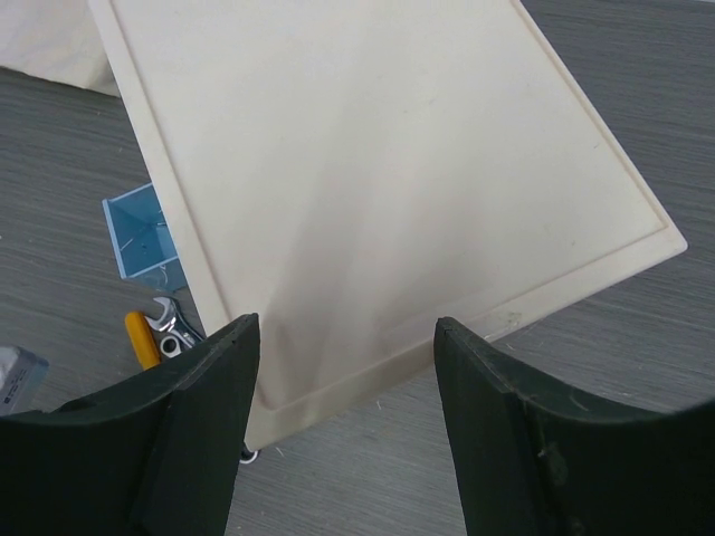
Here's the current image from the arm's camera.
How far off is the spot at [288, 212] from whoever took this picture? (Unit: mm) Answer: 172 mm
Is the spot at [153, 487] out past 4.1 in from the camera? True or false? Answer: false
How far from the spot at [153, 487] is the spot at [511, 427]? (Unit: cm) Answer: 6.2 cm
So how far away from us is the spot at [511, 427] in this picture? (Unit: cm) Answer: 7.8 cm
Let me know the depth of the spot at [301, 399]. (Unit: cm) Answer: 15.4 cm
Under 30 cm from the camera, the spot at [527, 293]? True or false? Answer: true
